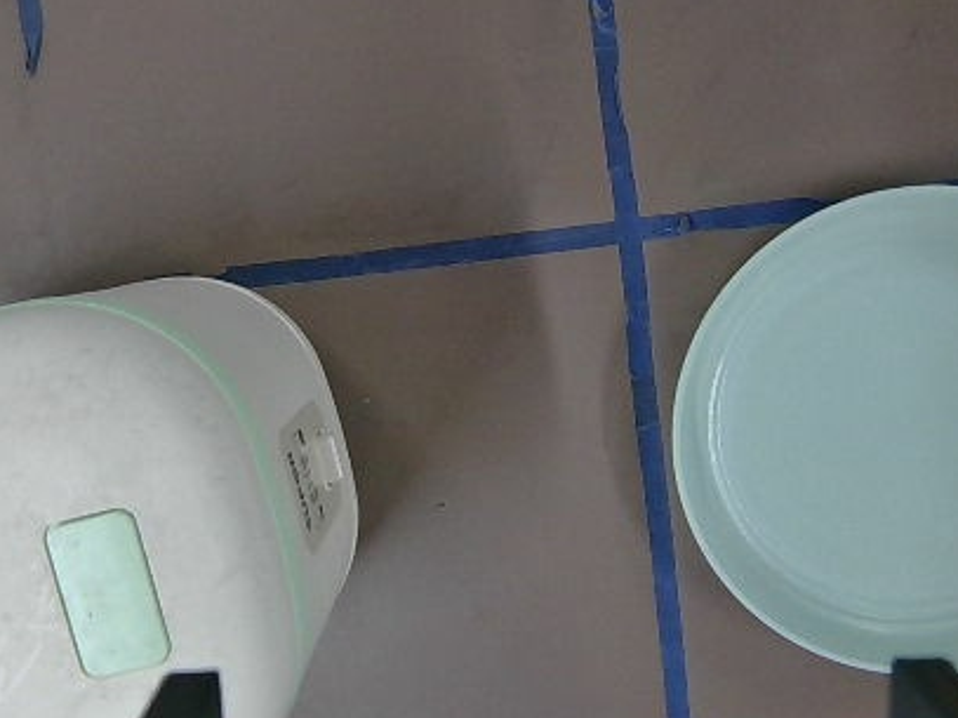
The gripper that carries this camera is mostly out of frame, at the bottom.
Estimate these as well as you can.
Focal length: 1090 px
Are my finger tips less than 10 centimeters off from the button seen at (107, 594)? no
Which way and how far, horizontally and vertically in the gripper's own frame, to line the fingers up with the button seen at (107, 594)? 11.2 centimeters to the left, then 3.8 centimeters down
